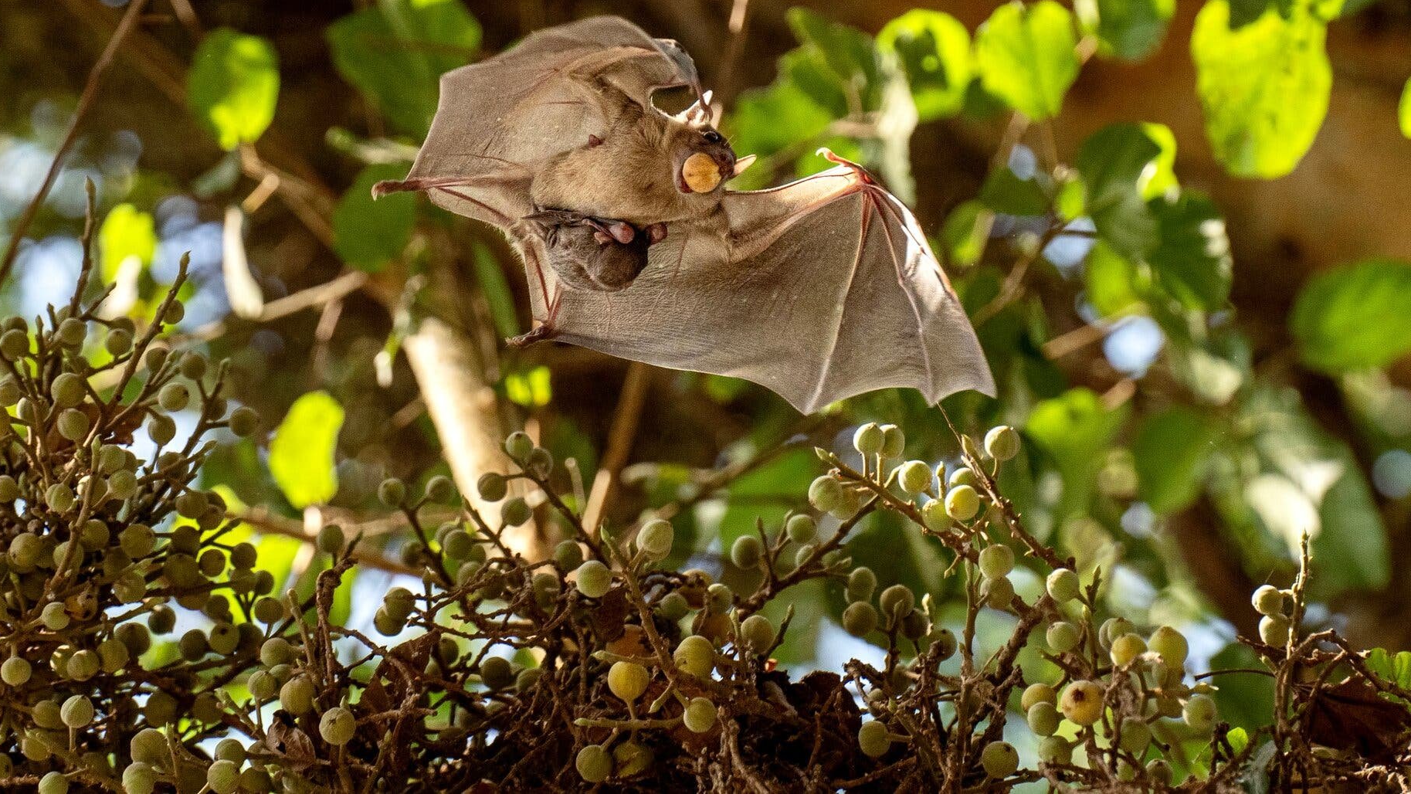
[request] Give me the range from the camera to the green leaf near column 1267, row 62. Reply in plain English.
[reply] Roughly 1.27 meters.
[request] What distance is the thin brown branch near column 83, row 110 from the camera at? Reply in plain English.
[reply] It's 1.15 meters away.
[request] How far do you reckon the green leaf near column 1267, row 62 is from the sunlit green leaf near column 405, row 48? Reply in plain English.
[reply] The distance is about 0.55 meters.
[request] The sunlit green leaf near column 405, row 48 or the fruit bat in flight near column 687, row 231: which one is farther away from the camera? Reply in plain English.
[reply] I'd go with the sunlit green leaf.
